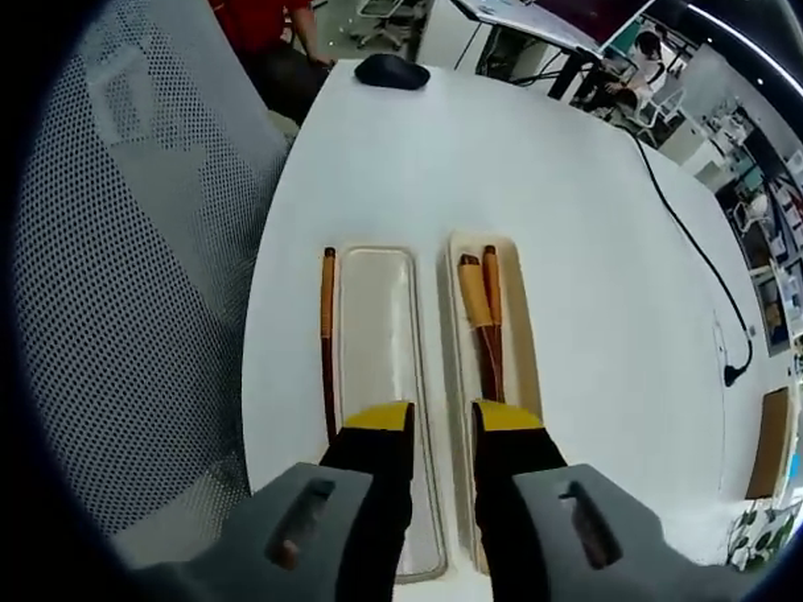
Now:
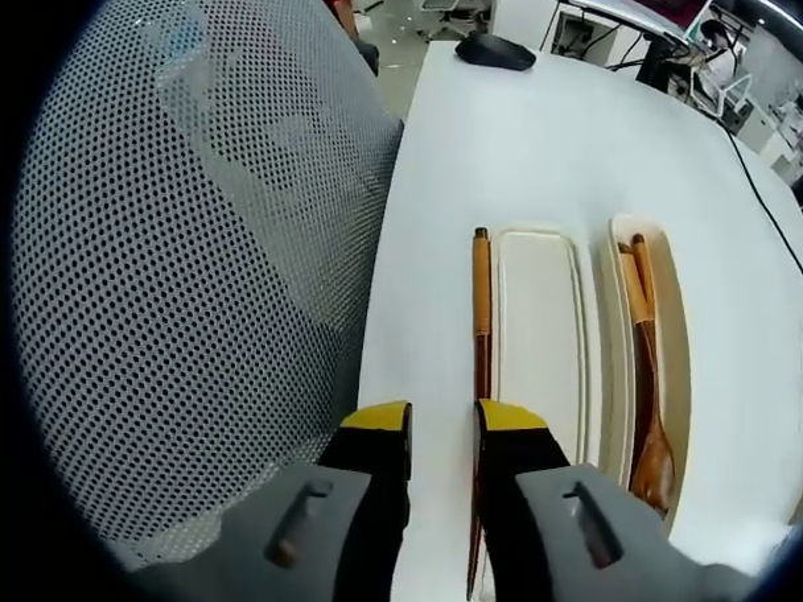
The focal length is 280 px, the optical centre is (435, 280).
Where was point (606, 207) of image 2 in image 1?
[462, 222]
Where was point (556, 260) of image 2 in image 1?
[398, 273]
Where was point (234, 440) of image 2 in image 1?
[146, 418]
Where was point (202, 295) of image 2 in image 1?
[121, 303]
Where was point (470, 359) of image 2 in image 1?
[317, 358]
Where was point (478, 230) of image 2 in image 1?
[327, 250]
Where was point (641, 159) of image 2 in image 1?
[517, 172]
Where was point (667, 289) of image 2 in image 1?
[514, 297]
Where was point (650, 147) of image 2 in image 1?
[533, 160]
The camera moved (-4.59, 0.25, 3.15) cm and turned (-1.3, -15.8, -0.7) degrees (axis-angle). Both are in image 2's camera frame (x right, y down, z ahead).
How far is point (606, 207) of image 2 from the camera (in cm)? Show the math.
Same point in image 1: (462, 222)
Lens distortion: too large to triangulate
Depth by eye ≈ 17.6 cm
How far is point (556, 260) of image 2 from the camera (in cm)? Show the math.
Same point in image 1: (398, 273)
Lens distortion: too large to triangulate
Depth by eye ≈ 15.9 cm
